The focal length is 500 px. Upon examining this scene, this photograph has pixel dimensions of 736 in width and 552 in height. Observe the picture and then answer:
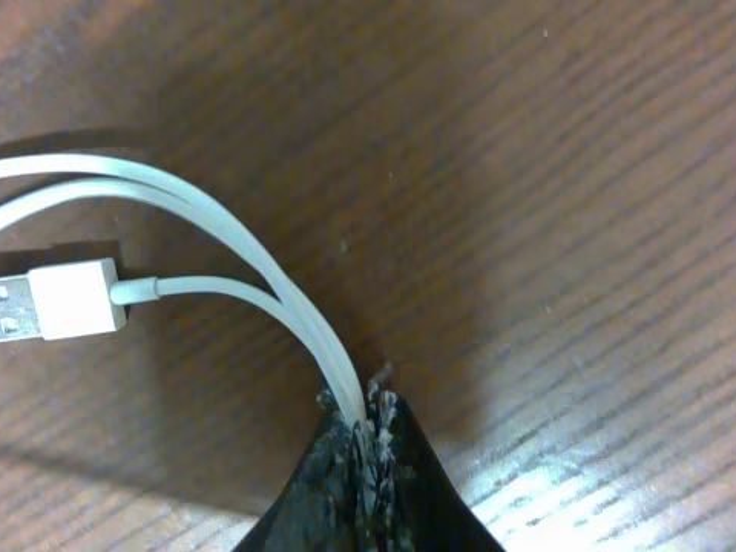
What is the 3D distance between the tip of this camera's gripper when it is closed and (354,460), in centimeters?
1.0

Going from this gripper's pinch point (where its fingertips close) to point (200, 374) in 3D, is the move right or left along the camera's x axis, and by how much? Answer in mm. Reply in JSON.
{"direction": "left", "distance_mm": 31}

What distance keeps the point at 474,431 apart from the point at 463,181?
4.8cm

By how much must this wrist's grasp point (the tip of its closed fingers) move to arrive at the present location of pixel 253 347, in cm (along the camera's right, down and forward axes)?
(-2.0, -2.1, 0.0)

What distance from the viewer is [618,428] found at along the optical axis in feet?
0.316

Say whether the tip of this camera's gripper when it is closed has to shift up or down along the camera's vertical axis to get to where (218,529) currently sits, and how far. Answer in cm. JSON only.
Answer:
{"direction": "down", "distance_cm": 1.7}

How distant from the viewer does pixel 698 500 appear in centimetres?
9.8

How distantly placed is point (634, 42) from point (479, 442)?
0.078 meters

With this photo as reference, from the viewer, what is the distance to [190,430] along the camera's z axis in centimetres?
9.8

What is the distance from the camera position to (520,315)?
0.308 ft

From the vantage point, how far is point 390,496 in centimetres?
8.0

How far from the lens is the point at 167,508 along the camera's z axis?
10.0 centimetres

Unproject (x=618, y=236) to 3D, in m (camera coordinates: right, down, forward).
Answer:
(0.046, -0.007, 0.092)

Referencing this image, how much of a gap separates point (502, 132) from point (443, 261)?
0.083 feet

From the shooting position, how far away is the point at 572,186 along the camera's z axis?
0.091 m

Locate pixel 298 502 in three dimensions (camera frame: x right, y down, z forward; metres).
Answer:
(-0.009, 0.029, 0.064)

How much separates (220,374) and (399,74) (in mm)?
65

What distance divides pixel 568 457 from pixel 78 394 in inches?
3.82

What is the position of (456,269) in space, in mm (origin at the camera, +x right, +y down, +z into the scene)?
(16, -1, 93)

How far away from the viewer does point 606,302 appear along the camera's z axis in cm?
9.3

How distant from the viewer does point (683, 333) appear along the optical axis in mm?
94
